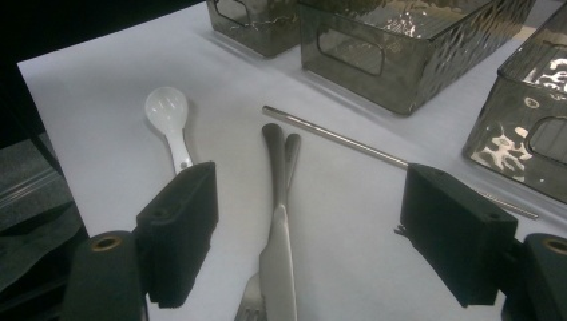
point column 387, row 103 depth (from camera): 282 mm
depth to the fork at column 292, row 145: 264 mm
Euclidean distance the white spoon at column 167, row 114 to the fork at column 292, row 145: 134 mm
nearer the camera, the white spoon at column 167, row 114 or point column 536, row 26: the white spoon at column 167, row 114
the knife at column 281, row 254 depth estimate: 181 mm
point column 55, row 96 z distance from camera: 359 mm
